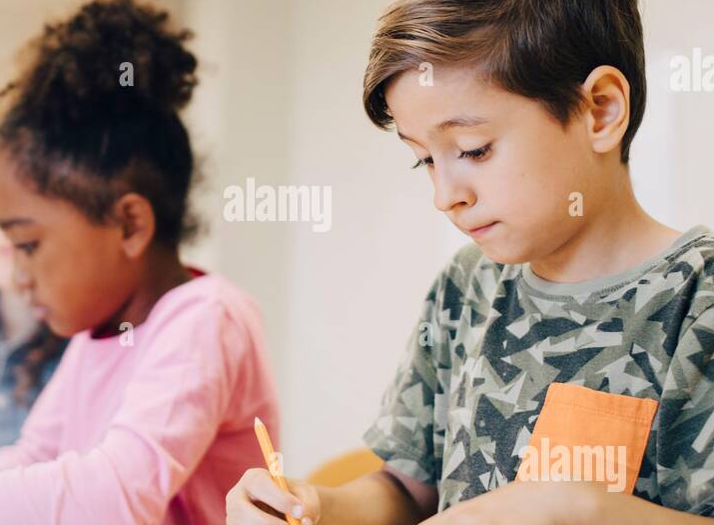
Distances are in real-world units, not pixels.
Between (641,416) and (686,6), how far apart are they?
1105 millimetres

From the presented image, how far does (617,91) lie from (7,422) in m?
1.45

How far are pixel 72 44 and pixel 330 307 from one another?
1014mm

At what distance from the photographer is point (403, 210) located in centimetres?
185

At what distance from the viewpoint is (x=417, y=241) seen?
6.25ft

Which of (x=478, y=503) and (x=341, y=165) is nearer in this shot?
(x=478, y=503)

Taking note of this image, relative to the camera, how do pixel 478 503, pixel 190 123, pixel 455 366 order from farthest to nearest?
pixel 190 123
pixel 455 366
pixel 478 503

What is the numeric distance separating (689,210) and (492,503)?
118 cm

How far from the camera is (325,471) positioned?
1142 mm

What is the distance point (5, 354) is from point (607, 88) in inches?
57.3

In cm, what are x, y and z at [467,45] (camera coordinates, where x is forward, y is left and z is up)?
(86, -9, 17)

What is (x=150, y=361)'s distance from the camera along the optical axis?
1.10 metres

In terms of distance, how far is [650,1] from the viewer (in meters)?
1.77

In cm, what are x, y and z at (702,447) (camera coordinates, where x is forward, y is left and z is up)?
(76, -23, -13)

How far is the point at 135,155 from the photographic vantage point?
132 cm

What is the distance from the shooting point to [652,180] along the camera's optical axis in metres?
1.75

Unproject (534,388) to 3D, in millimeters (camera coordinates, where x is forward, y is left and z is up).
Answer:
(887, -143, -101)

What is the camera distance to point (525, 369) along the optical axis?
0.90 m

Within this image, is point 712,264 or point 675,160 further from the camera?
point 675,160

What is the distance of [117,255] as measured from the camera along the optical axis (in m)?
1.28

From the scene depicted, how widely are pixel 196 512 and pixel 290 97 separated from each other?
1484 millimetres

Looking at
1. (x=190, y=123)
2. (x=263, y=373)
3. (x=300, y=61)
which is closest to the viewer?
(x=263, y=373)

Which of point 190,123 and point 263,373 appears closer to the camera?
point 263,373
